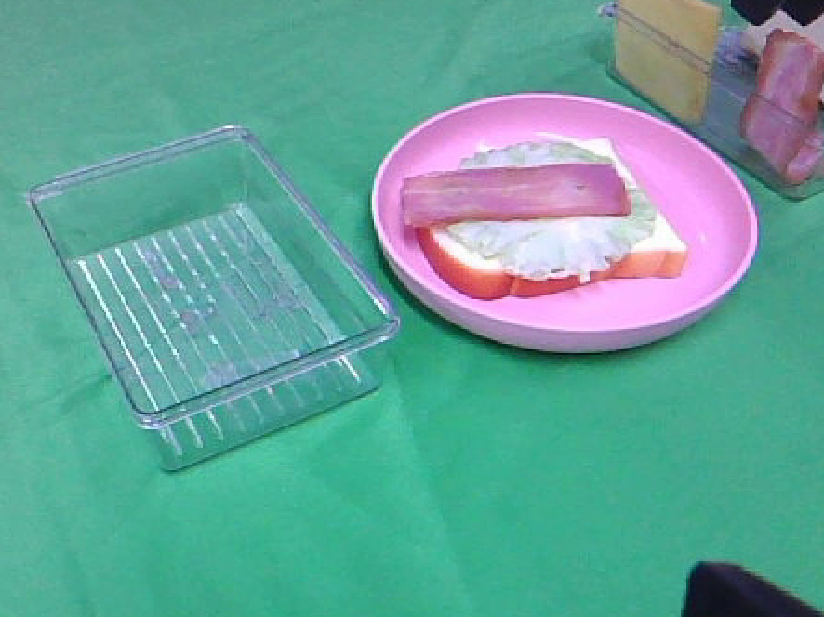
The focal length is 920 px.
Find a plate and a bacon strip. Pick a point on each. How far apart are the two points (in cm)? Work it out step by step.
Plate: at (618, 313), depth ~ 49.5 cm
Bacon strip: at (557, 190), depth ~ 51.8 cm
Gap across the image ~ 7.6 cm
Depth gap = 51.8 - 49.5 = 2.3 cm
Total distance = sqrt(gap across the image**2 + depth gap**2) = sqrt(7.6**2 + 2.3**2) = 7.9 cm
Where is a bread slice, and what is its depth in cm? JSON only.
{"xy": [478, 275], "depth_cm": 49.8}
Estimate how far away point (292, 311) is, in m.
0.51
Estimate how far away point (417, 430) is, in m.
0.45
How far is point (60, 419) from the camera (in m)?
0.46
